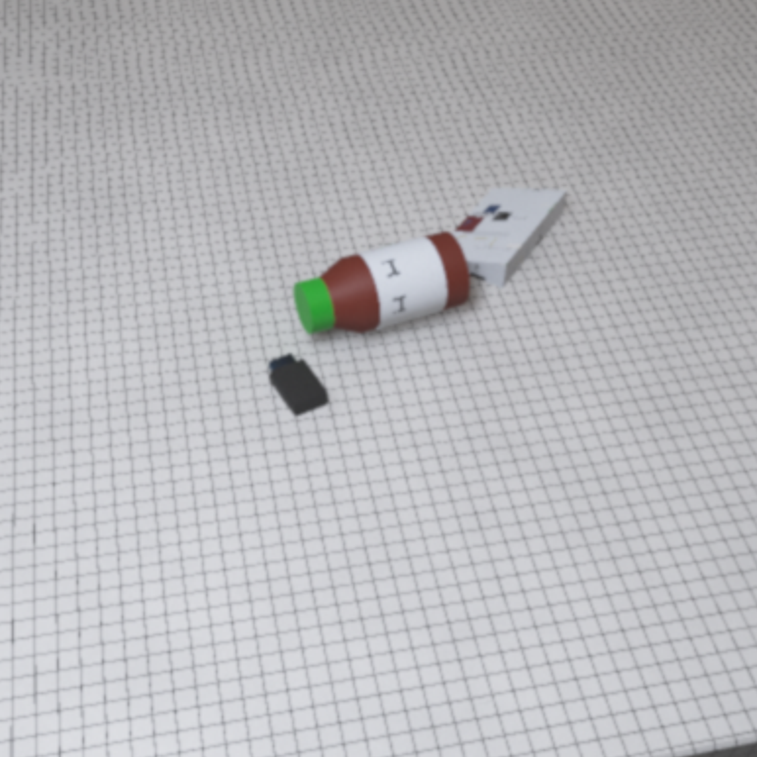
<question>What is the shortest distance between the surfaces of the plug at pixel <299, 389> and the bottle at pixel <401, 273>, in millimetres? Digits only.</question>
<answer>15</answer>
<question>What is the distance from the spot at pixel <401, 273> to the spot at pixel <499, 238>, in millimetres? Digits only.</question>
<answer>97</answer>
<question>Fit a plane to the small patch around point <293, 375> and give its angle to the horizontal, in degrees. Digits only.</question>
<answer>1</answer>
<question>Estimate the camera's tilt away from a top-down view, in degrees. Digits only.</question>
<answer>44</answer>
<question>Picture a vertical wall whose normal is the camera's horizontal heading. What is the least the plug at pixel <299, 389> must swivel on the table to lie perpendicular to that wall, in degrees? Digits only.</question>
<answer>31</answer>
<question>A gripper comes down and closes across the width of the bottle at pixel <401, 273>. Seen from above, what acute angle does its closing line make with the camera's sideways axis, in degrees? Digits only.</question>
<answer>65</answer>
